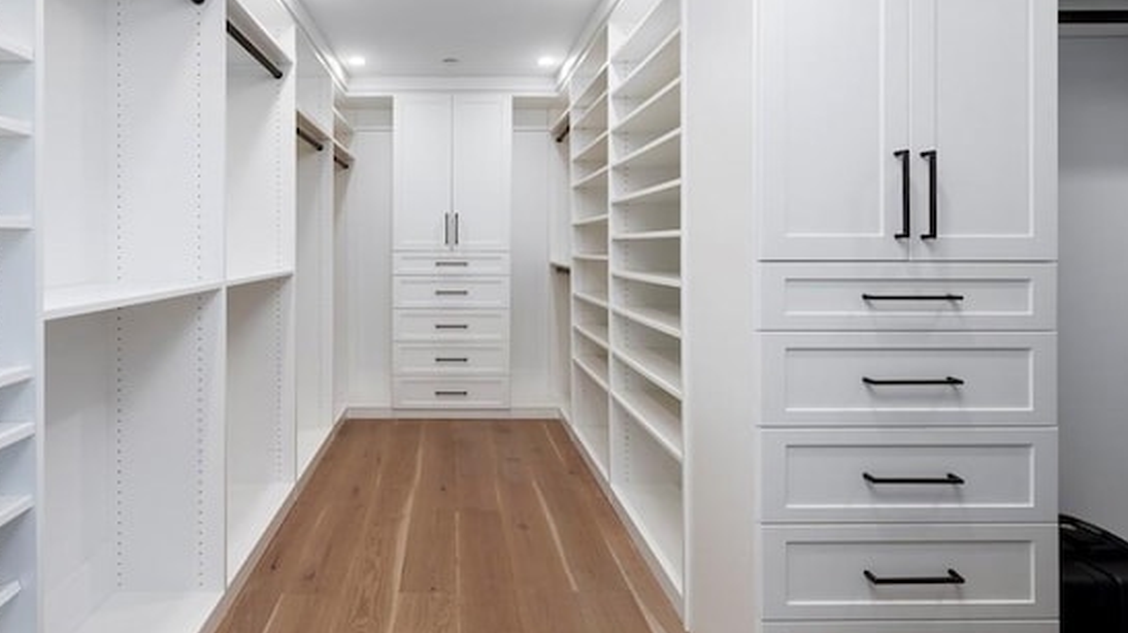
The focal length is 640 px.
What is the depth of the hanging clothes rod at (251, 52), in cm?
246.1
